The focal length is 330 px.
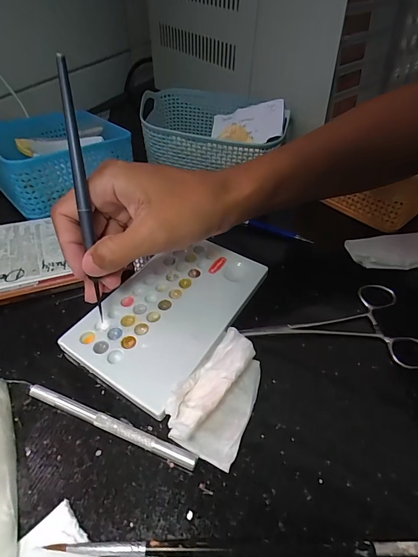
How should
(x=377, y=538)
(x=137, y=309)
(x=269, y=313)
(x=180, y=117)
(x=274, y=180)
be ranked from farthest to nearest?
(x=180, y=117) → (x=269, y=313) → (x=137, y=309) → (x=274, y=180) → (x=377, y=538)

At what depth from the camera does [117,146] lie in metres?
0.342

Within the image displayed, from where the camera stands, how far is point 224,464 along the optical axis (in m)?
0.191

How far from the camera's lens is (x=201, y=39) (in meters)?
0.476

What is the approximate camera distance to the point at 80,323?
24.3 centimetres

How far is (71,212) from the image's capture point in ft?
0.692

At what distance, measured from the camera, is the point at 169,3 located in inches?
19.61

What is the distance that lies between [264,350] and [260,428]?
0.055 metres

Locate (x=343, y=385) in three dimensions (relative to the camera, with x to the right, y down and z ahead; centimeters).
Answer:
(9.4, 7.5, 23.0)

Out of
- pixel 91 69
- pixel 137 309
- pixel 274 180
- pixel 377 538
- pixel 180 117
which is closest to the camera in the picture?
pixel 377 538

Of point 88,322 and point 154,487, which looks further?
point 88,322

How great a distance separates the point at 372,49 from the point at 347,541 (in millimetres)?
507

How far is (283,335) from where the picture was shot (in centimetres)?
25.1

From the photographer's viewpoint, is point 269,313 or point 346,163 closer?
point 346,163

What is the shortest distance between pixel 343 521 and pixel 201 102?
1.480ft

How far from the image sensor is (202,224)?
8.26 inches

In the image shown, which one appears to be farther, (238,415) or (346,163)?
(346,163)

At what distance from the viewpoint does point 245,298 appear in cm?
26.6

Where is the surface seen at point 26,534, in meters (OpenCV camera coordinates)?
(-0.094, 0.131, 0.169)

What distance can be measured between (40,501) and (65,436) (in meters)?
0.034

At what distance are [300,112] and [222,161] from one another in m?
0.146

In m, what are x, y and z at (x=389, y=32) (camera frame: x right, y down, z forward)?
(0.229, -0.313, 0.417)

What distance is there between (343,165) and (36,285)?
0.264 meters
